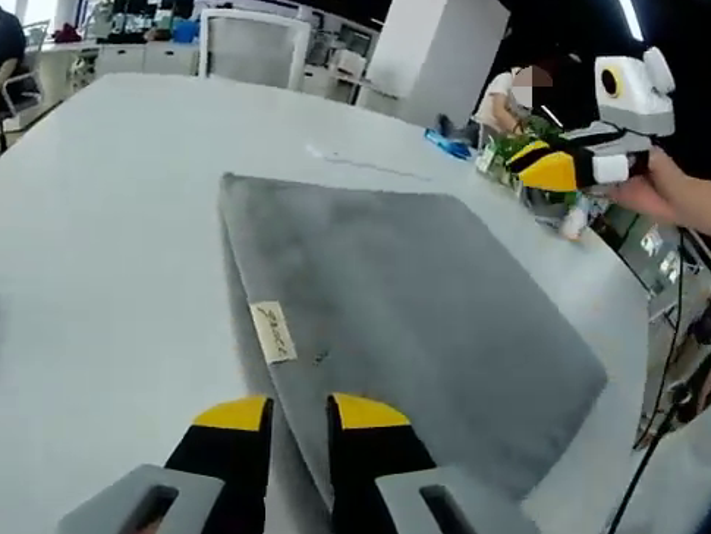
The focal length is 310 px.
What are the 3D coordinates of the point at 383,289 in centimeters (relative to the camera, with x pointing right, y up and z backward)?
(2.2, -1.8, -24.6)

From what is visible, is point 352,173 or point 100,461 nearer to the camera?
point 100,461

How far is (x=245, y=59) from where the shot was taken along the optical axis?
94.1 cm

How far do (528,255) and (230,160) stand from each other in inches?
18.84

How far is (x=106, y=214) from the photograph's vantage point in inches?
7.32

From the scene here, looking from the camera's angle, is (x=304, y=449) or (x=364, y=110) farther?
(x=364, y=110)

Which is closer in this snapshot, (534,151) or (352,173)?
(534,151)

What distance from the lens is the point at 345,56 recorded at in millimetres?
3031

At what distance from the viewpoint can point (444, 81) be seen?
3087 mm

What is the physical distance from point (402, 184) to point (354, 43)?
22.316 feet

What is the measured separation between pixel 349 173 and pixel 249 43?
35.64 inches

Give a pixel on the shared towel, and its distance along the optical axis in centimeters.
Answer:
[405, 302], 24.3 centimeters

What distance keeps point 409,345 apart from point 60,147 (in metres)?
0.435

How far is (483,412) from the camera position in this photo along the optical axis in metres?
0.185

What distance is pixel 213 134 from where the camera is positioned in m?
0.380

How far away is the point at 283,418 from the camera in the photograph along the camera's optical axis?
0.455 feet

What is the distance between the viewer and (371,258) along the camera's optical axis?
0.273 m

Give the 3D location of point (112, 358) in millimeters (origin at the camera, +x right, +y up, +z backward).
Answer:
(-122, -49, -118)
